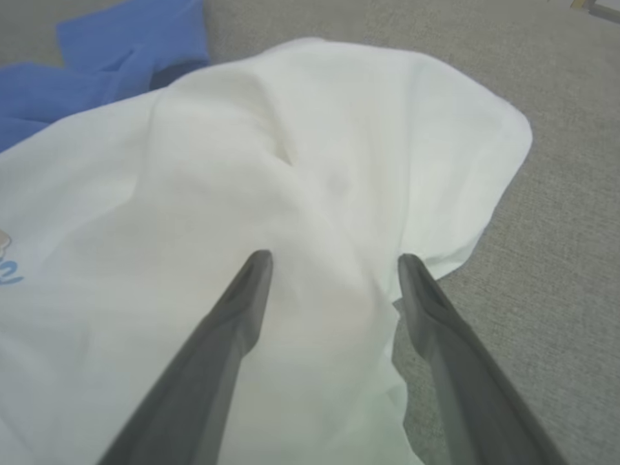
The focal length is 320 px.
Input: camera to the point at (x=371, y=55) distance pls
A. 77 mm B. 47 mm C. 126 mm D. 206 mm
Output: C. 126 mm
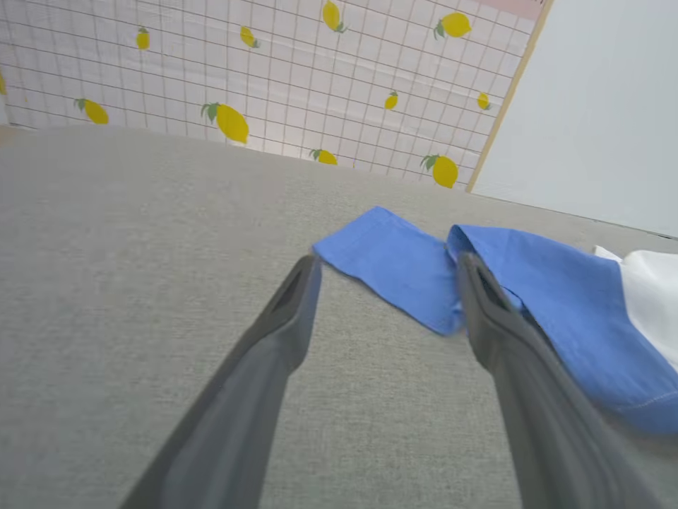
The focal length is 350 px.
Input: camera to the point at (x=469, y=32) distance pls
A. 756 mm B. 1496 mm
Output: A. 756 mm
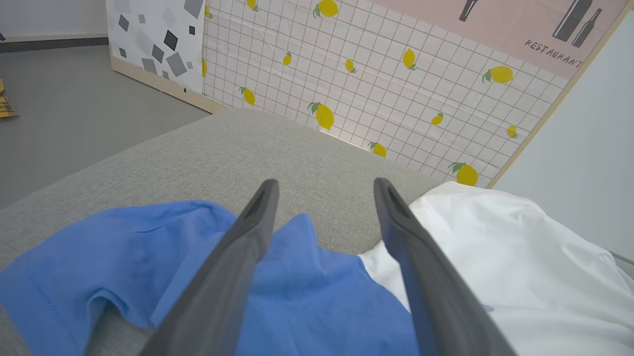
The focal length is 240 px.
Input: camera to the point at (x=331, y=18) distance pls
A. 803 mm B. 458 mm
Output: A. 803 mm
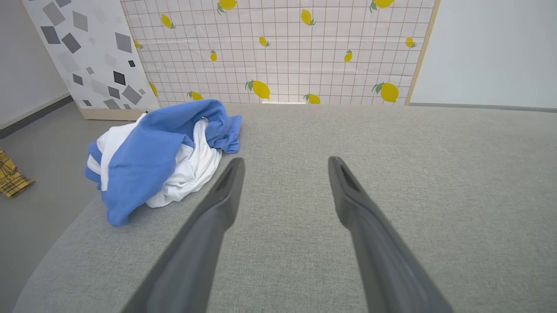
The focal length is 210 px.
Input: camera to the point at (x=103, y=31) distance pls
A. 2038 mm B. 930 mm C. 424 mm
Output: B. 930 mm
